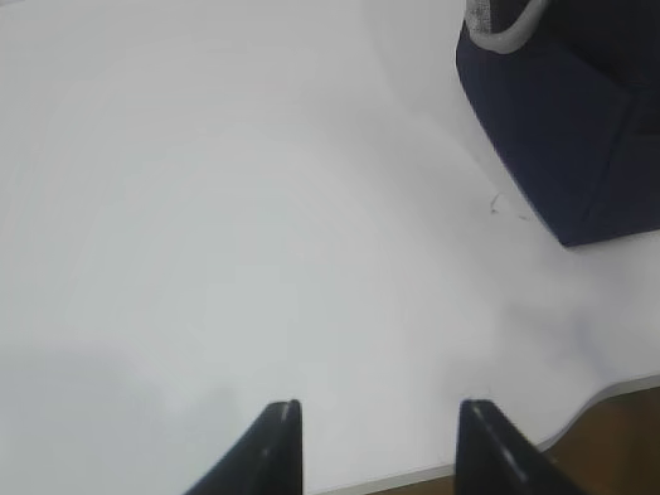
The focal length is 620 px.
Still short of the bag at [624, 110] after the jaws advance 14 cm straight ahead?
Yep.

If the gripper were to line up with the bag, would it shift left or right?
right

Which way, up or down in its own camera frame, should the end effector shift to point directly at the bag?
up

